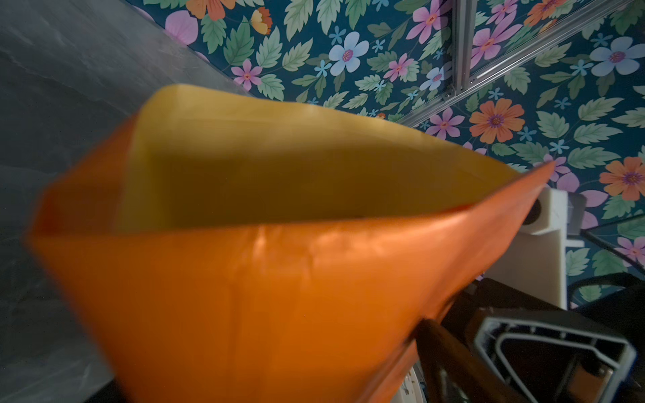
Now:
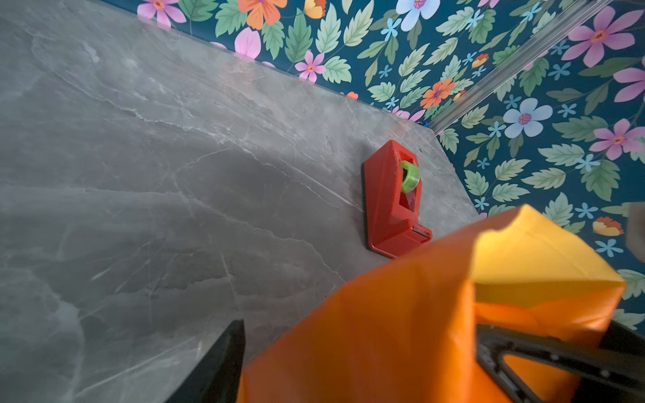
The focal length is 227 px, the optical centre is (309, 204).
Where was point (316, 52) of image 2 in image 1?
[255, 64]
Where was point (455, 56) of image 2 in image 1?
[364, 108]
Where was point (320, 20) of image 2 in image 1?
[264, 37]
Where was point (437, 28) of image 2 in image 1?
[356, 82]
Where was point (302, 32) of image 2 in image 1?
[245, 39]
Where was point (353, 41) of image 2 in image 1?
[290, 66]
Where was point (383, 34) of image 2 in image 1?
[316, 71]
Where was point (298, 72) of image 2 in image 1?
[234, 75]
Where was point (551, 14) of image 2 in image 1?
[422, 101]
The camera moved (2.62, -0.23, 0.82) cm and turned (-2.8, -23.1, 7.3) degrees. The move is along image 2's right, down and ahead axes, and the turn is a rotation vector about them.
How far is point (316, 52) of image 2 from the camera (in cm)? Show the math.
Same point in image 1: (255, 64)
Lens distortion: small, but non-square pixels can throw off triangulation
Estimated depth ≈ 41.6 cm
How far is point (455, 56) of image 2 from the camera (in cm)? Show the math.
Same point in image 1: (364, 108)
Lens distortion: small, but non-square pixels can throw off triangulation
Estimated depth ≈ 51.5 cm
